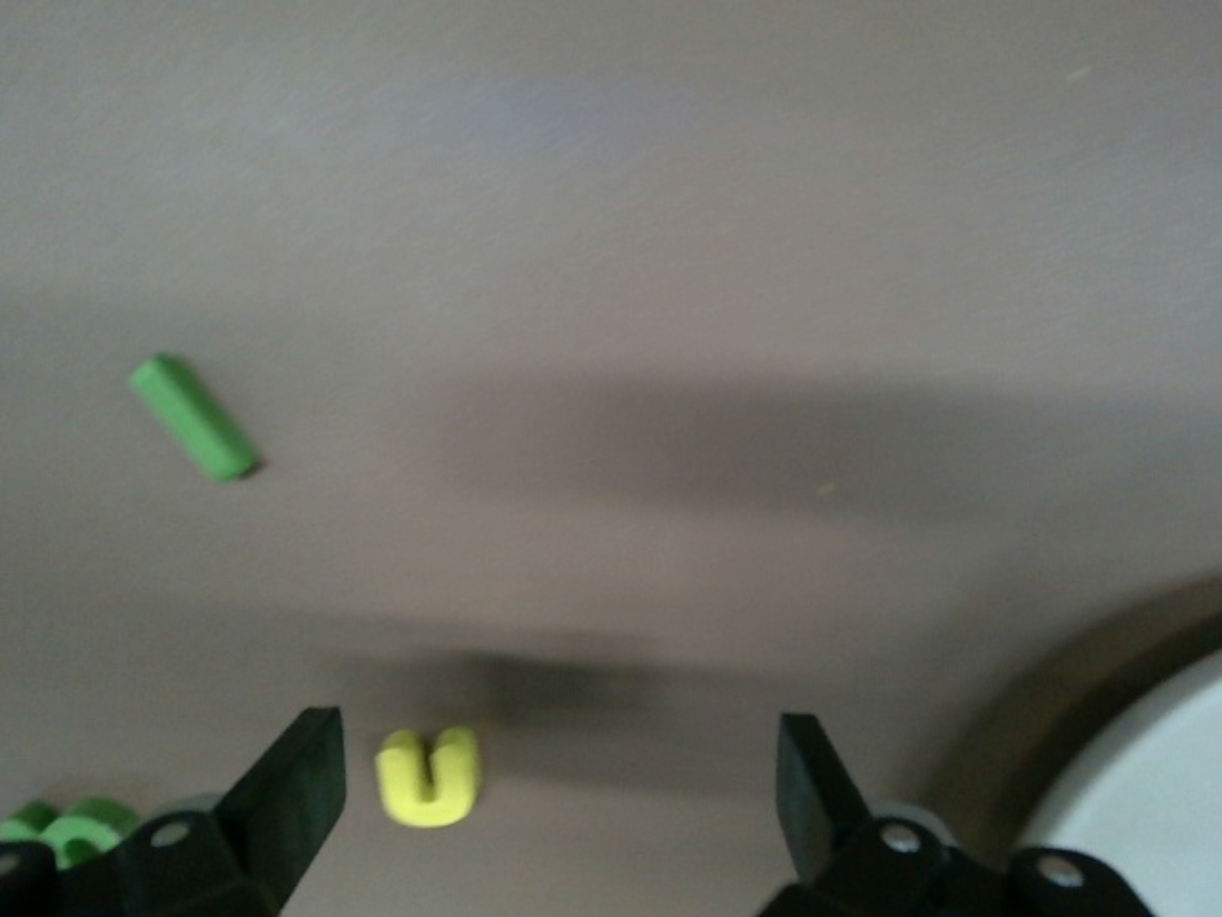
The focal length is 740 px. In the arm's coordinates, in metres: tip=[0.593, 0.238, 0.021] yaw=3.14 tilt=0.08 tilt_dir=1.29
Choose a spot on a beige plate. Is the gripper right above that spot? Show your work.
Beige plate: pixel (1146, 805)
Where the gripper would land: (575, 672)
Offset right in the image: about 0.146 m
Offset up in the image: about -0.035 m
Image right, in the arm's axes = (cos(yaw), sin(yaw)) = (cos(3.14), sin(3.14)) = (-1.000, 0.002)
Image up, in the arm's axes = (-sin(yaw), cos(yaw)) = (-0.002, -1.000)
Move = offset right * image right + offset up * image up = 0.146 * (-1.000, 0.002) + (-0.035) * (-0.002, -1.000) = (-0.146, 0.035) m
Goal = tip + move = (0.593, 0.238) + (-0.146, 0.035) = (0.447, 0.273) m
Distance to move = sqrt((-0.146)^2 + 0.035^2) = 0.150 m
Lined up (within 0.02 m)? 0.150 >= 0.02, so no
